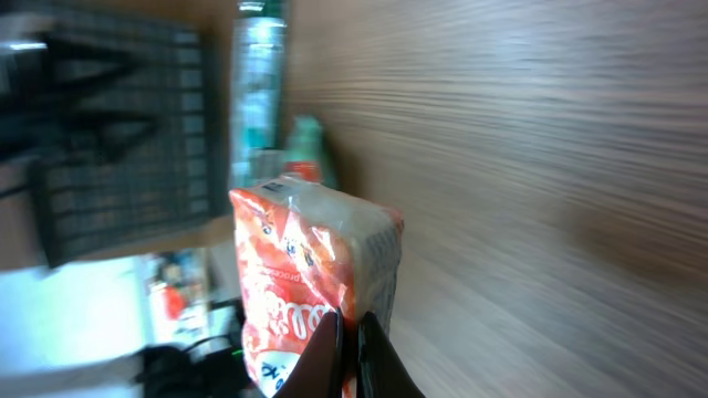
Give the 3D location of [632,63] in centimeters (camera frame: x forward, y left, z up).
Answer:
(10.6, -8.4, 4.0)

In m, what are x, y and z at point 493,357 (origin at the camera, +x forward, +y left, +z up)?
(0.161, -0.065, -0.072)

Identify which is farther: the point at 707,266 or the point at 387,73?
the point at 387,73

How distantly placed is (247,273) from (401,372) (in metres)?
0.072

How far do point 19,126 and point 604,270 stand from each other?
1.379ft

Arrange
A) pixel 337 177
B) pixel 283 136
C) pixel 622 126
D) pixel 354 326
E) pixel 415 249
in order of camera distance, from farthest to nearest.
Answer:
pixel 283 136 → pixel 337 177 → pixel 415 249 → pixel 622 126 → pixel 354 326

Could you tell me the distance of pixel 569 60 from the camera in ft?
0.397

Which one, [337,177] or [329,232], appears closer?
[329,232]

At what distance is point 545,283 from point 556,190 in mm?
36

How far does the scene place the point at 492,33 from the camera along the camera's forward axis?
0.476 ft

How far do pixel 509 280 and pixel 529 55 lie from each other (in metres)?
0.089

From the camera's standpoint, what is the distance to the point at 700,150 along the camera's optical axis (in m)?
0.095

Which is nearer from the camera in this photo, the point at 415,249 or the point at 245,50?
the point at 415,249

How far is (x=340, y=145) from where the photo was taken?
0.264 m

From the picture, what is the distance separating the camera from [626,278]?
0.370ft

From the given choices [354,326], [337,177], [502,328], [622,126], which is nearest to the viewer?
[354,326]

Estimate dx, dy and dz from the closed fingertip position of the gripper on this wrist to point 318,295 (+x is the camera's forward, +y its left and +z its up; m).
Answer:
(0.009, 0.009, 0.006)

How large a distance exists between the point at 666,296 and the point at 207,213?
1.982ft

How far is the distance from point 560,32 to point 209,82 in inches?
22.02

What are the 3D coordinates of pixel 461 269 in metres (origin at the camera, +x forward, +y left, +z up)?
(0.173, -0.054, -0.035)

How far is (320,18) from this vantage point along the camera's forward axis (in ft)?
0.886

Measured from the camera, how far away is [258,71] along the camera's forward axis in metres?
0.359

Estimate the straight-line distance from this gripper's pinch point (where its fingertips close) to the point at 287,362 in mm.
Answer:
37

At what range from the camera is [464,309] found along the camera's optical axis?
6.86 inches

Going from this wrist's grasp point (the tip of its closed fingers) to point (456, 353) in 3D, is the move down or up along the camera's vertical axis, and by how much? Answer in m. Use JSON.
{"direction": "down", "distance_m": 0.044}

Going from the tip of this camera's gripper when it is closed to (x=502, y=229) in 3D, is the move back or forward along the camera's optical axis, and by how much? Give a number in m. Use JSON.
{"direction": "forward", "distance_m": 0.056}

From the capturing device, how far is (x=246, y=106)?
1.284 feet
